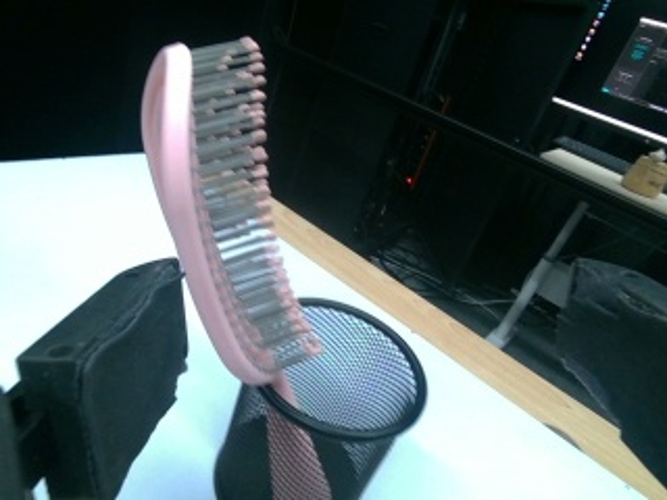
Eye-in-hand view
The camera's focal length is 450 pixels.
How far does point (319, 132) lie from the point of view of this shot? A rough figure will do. It's 170 centimeters away.
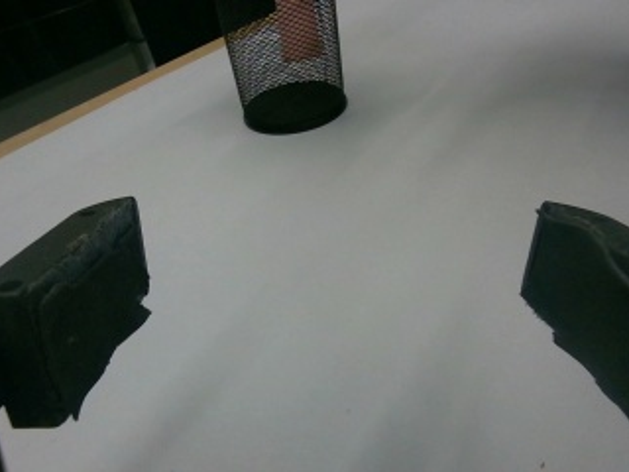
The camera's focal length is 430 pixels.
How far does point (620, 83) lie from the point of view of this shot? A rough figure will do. It's 31 centimeters away.
